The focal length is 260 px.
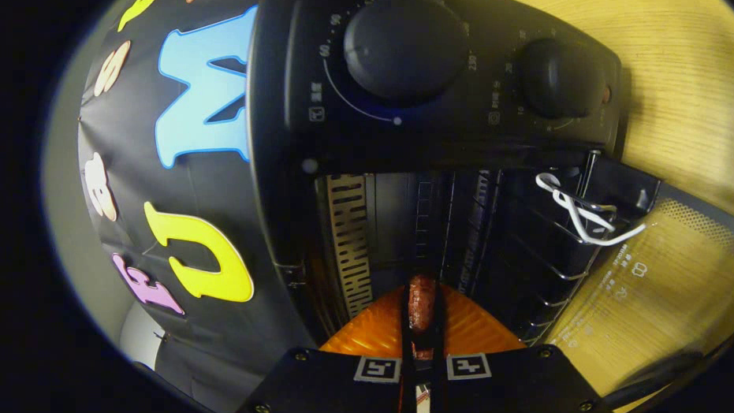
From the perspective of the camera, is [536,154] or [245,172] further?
[245,172]

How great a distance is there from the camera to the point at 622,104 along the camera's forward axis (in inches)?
2.98

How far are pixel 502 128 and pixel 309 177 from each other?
68 mm

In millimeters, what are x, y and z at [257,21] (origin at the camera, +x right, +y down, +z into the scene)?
(-38, -60, 50)

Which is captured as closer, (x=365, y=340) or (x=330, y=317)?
(x=365, y=340)

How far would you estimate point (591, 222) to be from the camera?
86mm

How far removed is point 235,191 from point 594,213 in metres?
0.495

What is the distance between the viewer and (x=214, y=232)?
1.505 feet

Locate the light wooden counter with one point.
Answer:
(700, 91)

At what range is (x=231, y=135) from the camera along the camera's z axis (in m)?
0.387

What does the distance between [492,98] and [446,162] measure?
0.030 metres

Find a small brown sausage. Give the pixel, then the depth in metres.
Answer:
(422, 303), 0.105 metres

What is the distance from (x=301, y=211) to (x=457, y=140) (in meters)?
0.057

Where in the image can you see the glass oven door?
(661, 288)

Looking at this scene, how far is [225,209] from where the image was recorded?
441 mm

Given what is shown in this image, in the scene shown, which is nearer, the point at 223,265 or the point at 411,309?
the point at 411,309

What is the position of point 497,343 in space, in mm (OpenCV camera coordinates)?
(46, 62, 74)

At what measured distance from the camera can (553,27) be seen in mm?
57

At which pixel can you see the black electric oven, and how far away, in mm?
(416, 91), 58 mm

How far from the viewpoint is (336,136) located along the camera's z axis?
2.67 inches

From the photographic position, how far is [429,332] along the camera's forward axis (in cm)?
9.2
